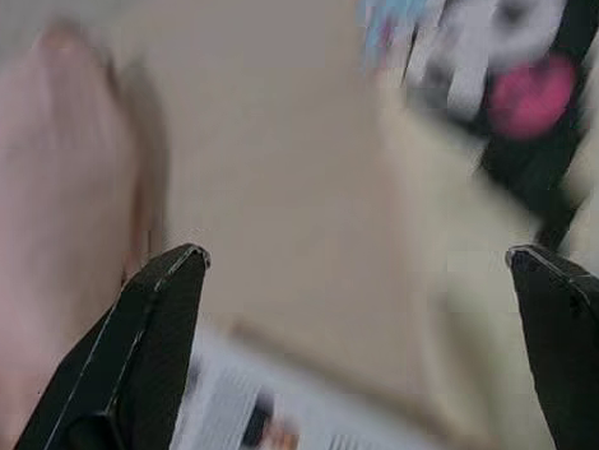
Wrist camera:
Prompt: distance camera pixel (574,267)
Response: In this image, the depth of pixel (574,267) is roughly 0.092 meters.

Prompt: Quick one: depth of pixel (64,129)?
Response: Seen from the camera, pixel (64,129) lies at a depth of 0.424 meters.

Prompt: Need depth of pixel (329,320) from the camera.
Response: Along the camera's viewing axis, pixel (329,320) is 0.281 meters out.

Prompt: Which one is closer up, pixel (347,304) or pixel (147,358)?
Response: In the depth comparison of pixel (347,304) and pixel (147,358), the closer one is pixel (147,358).

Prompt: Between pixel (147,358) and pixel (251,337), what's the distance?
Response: The real-world distance between pixel (147,358) and pixel (251,337) is approximately 0.237 meters.

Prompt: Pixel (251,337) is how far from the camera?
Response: Seen from the camera, pixel (251,337) lies at a depth of 0.311 meters.

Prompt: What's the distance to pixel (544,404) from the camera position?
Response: Pixel (544,404) appears at a camera distance of 0.093 meters.

